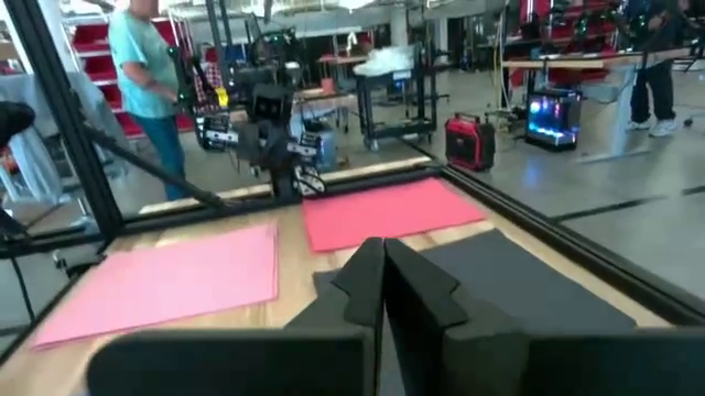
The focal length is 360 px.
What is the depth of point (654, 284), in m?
0.391
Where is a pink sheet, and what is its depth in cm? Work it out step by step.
Location: (196, 276)
Endpoints: (61, 303), (277, 260)
Apparent size = sqrt((277 - 61)^2 + (303 - 260)^2) = 220 px
Actual size: about 32.4 cm
Distance from the camera = focal length * actual size / apparent size = 360 * 32.4 / 220 = 53.0 cm
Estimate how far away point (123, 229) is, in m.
0.744
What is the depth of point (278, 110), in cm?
56.6
